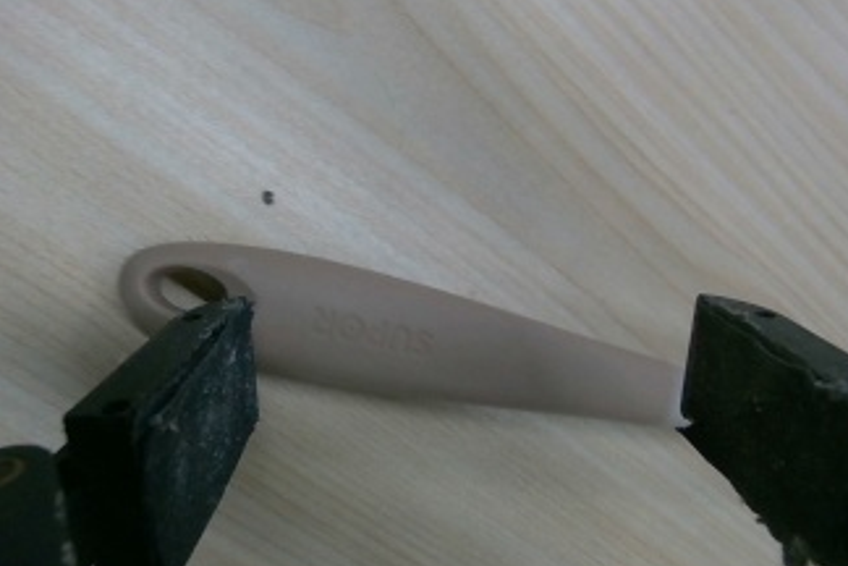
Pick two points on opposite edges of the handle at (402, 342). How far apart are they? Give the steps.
Actual size ≈ 2.5 cm
Edges: (390, 398), (416, 285)
Size in pixels = √((416 − 390)² + (398 − 285)²) = 116 px
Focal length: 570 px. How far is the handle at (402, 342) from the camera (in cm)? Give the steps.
Depth = focal length × actual size ÷ size in pixels = 570 × 2.5 ÷ 116 = 12.3 cm
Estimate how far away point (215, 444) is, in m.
0.08
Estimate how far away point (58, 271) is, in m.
0.10
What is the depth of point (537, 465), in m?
0.14
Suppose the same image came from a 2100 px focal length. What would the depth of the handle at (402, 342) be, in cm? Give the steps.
Depth = focal length × actual size ÷ size in pixels = 2100 × 2.5 ÷ 116 = 45.3 cm
